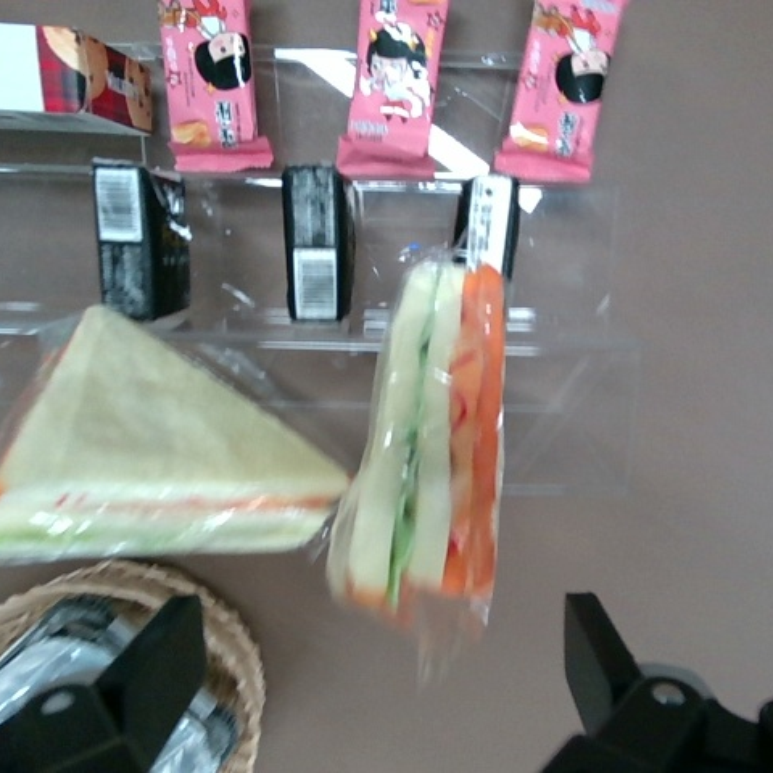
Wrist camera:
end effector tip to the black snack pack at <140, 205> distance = 23.0cm
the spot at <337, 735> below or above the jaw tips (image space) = below
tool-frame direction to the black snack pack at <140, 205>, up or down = up
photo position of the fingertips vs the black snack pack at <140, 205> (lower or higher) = lower
